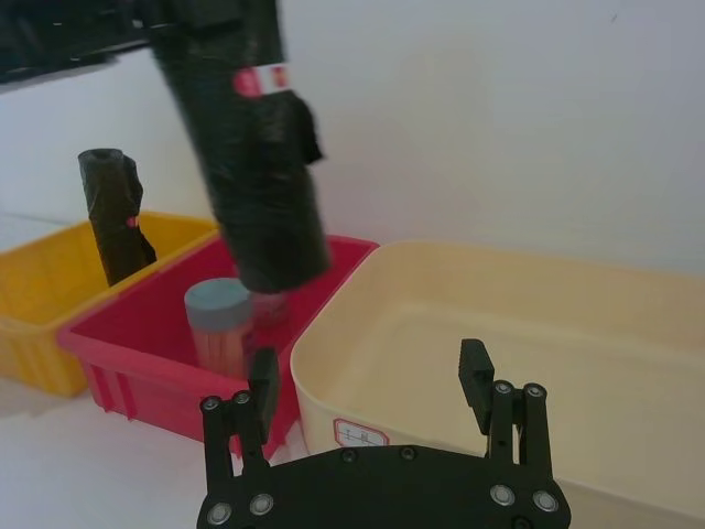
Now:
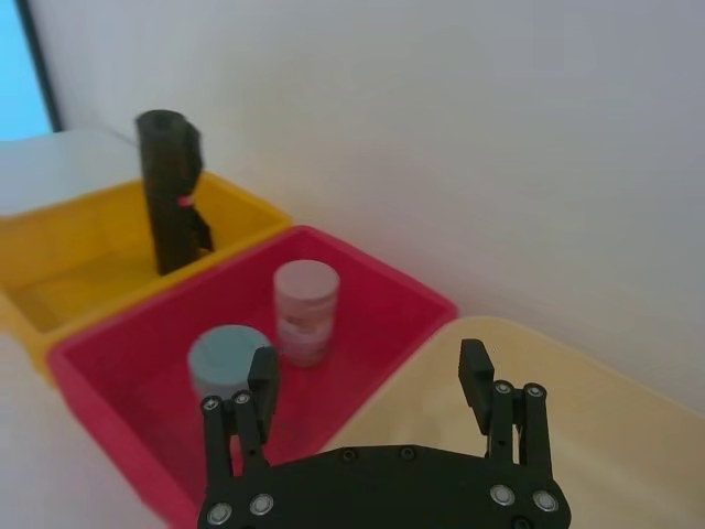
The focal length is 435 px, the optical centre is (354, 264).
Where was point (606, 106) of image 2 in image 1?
[432, 78]
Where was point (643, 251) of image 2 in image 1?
[487, 170]
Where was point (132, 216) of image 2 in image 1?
[75, 257]
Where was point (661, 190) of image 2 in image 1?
[483, 124]
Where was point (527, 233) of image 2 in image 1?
[409, 183]
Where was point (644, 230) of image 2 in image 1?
[483, 155]
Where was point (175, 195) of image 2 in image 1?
[123, 217]
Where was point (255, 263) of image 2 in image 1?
[206, 255]
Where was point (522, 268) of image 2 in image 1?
[415, 212]
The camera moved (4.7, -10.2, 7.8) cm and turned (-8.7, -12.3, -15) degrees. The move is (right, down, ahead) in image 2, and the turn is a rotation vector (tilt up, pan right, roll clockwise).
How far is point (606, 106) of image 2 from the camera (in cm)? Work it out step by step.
In image 1: (432, 78)
Lens distortion: small
Without the rotation = (432, 78) rotated by (8.7, 12.3, 15) degrees = (609, 20)
Disparity in y = 20 - 106 = -86 px
Pixels from centre = 20 - 264 = -244 px
Depth = (focal length * move down - pixels from centre * move ahead) / disparity = (435 * (-10.2) - (-244) * 7.8) / (-86) = (-4437 - (-1903.2)) / (-86) = -2533.8 / (-86) = 29.5 cm
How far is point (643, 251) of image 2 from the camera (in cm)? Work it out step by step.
In image 1: (487, 170)
Lens distortion: small
Without the rotation = (487, 170) rotated by (8.7, 12.3, 15) degrees = (639, 142)
Disparity in y = 142 - 251 = -109 px
Pixels from centre = 142 - 264 = -122 px
Depth = (focal length * move down - pixels from centre * move ahead) / disparity = (435 * (-10.2) - (-122) * 7.8) / (-109) = (-4437 - (-951.6)) / (-109) = -3485.4 / (-109) = 32.0 cm
